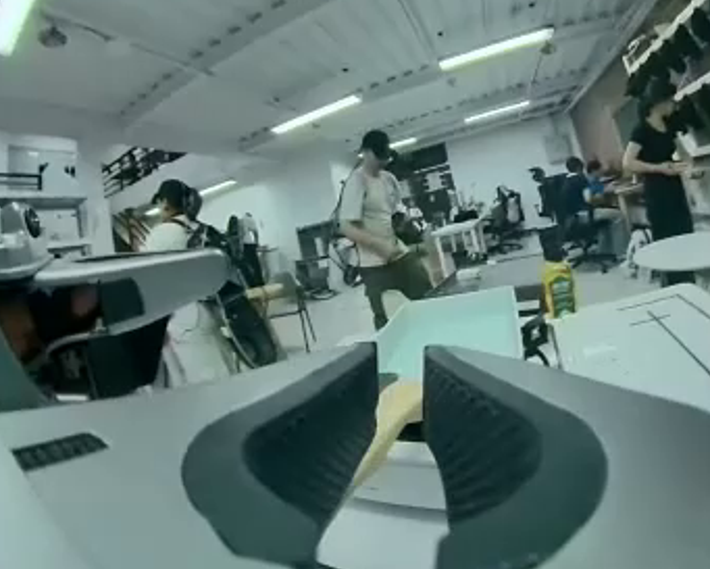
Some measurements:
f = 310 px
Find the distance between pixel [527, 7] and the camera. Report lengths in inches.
86.7 in.
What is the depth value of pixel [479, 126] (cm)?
466.7 cm.
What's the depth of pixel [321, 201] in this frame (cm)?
514.5 cm.
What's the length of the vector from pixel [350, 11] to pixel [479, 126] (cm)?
341.2 cm.
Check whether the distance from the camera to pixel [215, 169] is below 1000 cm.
Yes.
